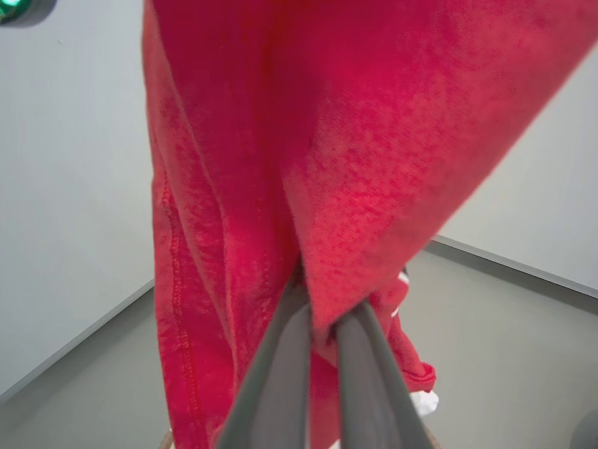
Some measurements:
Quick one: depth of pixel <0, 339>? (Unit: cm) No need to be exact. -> 46 centimeters
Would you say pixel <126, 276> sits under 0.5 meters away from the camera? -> no
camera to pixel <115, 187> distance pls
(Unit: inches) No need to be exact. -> 20 inches
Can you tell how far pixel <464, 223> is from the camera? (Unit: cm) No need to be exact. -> 61 centimeters
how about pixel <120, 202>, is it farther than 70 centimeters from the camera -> no
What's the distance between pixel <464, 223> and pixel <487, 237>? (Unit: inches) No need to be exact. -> 2 inches
